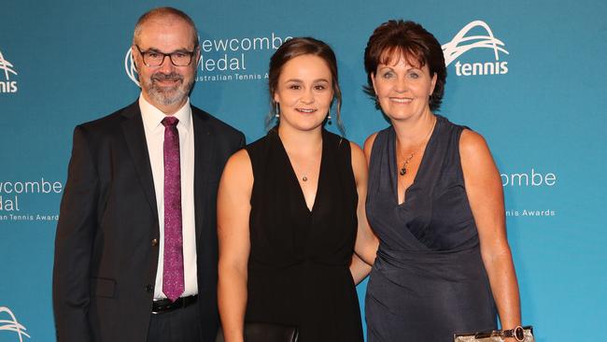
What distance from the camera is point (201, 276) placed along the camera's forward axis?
2.52 metres

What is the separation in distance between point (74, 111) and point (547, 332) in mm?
2704

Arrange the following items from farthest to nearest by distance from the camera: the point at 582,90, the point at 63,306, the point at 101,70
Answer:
1. the point at 101,70
2. the point at 582,90
3. the point at 63,306

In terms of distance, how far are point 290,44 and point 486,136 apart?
1.09m

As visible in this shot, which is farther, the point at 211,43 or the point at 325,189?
the point at 211,43

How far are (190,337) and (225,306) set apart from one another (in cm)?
24

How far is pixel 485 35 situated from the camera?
2906mm

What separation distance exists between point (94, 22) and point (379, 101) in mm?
1743

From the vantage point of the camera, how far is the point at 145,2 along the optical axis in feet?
10.8

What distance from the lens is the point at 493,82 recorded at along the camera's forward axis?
2920 mm

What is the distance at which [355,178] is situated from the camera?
2613 millimetres

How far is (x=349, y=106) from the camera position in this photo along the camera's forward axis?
310 centimetres

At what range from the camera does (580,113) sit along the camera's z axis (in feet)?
9.29

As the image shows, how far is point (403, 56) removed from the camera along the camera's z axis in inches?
94.3

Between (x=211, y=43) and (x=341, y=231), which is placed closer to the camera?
(x=341, y=231)

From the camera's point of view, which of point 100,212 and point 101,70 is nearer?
point 100,212

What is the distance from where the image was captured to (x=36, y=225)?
3.49 metres

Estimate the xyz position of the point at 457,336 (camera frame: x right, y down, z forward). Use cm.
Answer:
(56, 60, 223)

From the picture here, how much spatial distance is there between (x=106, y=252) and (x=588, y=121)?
7.19 feet

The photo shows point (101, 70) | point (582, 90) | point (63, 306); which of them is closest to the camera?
point (63, 306)

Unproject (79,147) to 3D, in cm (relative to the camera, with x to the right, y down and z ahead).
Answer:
(-86, -9, 236)

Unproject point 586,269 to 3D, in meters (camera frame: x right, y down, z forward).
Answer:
(1.32, 0.46, 2.87)

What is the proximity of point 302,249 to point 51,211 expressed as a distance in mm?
1735
